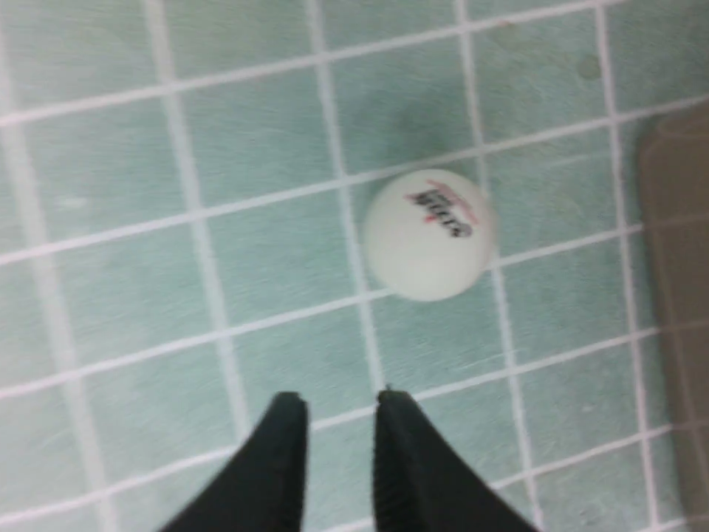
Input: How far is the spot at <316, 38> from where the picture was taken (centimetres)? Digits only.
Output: 21
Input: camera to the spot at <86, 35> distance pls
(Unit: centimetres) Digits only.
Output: 20
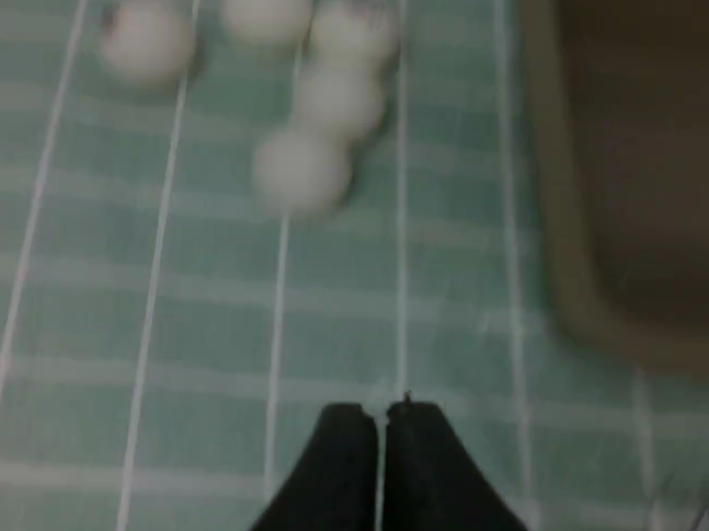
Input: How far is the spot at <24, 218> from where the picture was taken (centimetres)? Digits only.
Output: 36
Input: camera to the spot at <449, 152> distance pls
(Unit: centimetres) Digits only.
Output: 41
